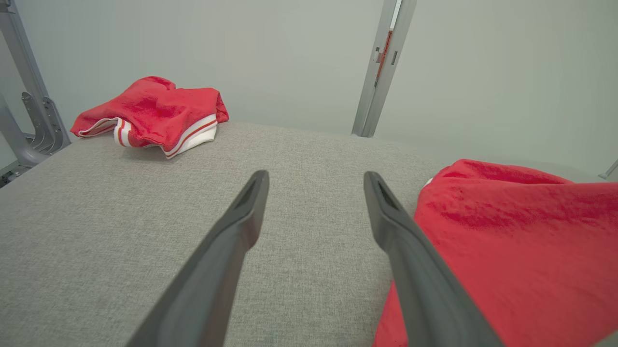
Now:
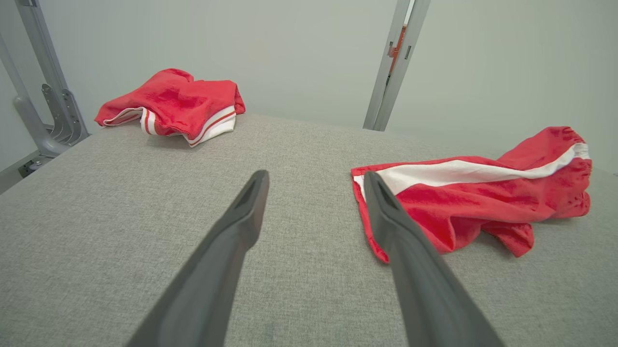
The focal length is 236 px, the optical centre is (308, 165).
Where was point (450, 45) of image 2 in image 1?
[436, 50]
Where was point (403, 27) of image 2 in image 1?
[390, 31]
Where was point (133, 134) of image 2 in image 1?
[109, 146]
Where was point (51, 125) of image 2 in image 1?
[31, 134]
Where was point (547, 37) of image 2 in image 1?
[530, 41]
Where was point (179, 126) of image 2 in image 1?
[155, 137]
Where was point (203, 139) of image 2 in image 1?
[180, 149]
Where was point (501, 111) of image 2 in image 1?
[488, 115]
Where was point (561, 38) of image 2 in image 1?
[544, 43]
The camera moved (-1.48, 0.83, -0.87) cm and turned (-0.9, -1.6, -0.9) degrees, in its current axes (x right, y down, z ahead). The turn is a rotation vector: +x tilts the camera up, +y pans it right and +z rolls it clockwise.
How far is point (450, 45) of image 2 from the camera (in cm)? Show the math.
Match in image 1: (436, 50)
Lens distortion: small
Without the rotation = (436, 50) rotated by (0.9, 1.6, 0.9) degrees = (448, 46)
Disparity in x = 448 - 450 = -2 px, too small to triangulate
Estimated depth ≈ 62.5 cm
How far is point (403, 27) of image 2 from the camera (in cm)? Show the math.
Match in image 1: (390, 31)
Lens distortion: small
Without the rotation = (390, 31) rotated by (0.9, 1.6, 0.9) degrees = (400, 26)
Disparity in x = 400 - 403 = -3 px, too small to triangulate
Estimated depth ≈ 61.1 cm
